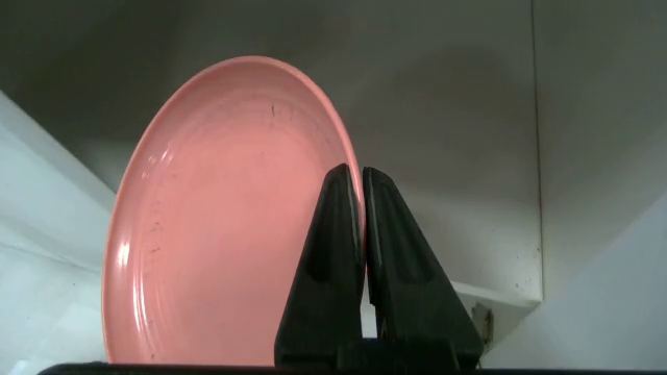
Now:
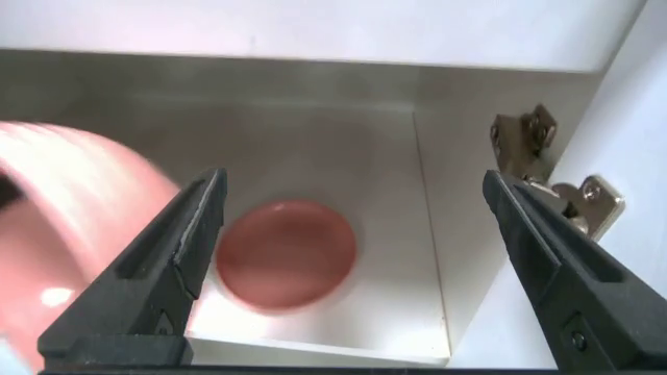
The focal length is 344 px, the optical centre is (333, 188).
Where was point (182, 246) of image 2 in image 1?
on the gripper
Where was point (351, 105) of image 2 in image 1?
out of view
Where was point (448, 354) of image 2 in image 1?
[541, 297]
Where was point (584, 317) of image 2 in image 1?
on the gripper
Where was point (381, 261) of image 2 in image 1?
[458, 170]
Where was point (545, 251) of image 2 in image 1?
on the gripper
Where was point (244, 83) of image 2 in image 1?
out of view
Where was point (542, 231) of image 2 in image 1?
on the gripper
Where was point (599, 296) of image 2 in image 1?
on the gripper
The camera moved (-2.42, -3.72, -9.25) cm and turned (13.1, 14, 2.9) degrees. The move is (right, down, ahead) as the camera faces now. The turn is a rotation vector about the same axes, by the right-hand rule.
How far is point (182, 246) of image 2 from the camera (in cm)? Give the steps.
Same point in image 1: it moves with the camera, so can't triangulate
Depth ≈ 8.9 cm
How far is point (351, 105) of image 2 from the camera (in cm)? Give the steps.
Same point in image 1: out of view, so can't triangulate
Depth ≈ 67.8 cm
